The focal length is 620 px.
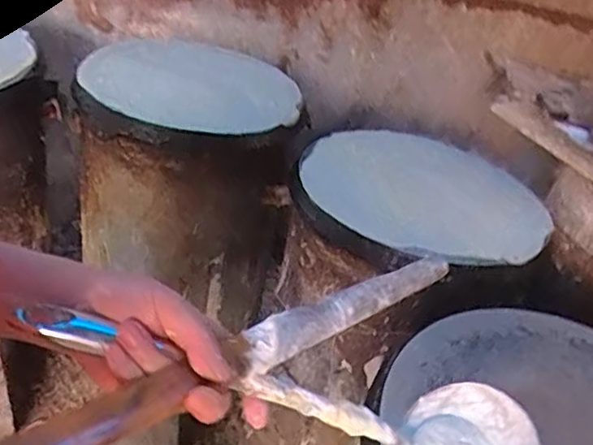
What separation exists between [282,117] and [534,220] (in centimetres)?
42.3

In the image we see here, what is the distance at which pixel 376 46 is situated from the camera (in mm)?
1388

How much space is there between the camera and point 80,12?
52.72 inches

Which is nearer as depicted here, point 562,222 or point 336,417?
point 336,417

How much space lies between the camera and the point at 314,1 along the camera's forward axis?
51.68 inches

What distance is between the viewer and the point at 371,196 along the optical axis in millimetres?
900

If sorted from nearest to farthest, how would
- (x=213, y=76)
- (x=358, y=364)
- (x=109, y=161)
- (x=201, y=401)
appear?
(x=201, y=401)
(x=358, y=364)
(x=109, y=161)
(x=213, y=76)

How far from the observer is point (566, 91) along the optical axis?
122.4 centimetres

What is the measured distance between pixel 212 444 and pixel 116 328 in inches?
46.67

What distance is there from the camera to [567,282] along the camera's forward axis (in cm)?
106.5

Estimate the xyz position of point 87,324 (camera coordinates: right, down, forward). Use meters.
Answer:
(-0.118, 0.057, 0.350)

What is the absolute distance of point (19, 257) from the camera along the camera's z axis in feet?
1.23

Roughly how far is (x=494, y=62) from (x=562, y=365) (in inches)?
33.25

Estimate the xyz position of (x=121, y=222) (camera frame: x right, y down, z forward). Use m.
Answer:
(-0.293, -0.001, 1.042)

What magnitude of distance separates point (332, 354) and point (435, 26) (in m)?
0.78

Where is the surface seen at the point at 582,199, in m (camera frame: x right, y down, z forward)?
(0.449, -0.036, 0.976)

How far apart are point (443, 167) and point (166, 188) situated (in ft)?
1.46

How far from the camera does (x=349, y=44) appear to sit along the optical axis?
138.5cm

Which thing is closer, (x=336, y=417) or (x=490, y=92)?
(x=336, y=417)

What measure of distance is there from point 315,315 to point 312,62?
1.07 meters

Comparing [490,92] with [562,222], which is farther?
[490,92]

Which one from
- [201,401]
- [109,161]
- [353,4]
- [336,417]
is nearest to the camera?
[201,401]

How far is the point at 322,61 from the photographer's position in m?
1.41
